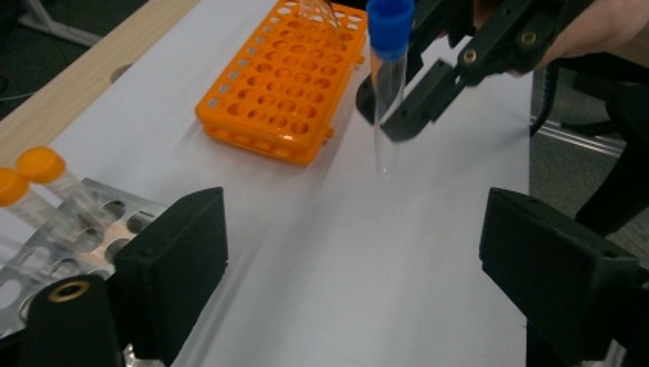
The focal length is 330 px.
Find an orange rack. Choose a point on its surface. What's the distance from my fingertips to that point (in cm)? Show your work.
Where the fingertips would meet: at (354, 202), depth ≈ 11.2 cm
Orange rack: at (267, 106), depth ≈ 33.3 cm
Forward = object depth - fingertip depth = 33.3 - 11.2 = 22.1 cm
Right of the fingertips ≈ -6.7 cm
Down from the fingertips ≈ -8.4 cm
Straight-line distance = √(forward² + right² + down²) = √(22.1² + (-6.7)² + (-8.4)²) = 24.6 cm
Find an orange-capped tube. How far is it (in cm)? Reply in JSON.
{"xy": [42, 167], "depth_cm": 19.1}
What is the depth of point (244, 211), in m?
0.323
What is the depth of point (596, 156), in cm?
127.6
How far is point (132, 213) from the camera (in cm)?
23.5
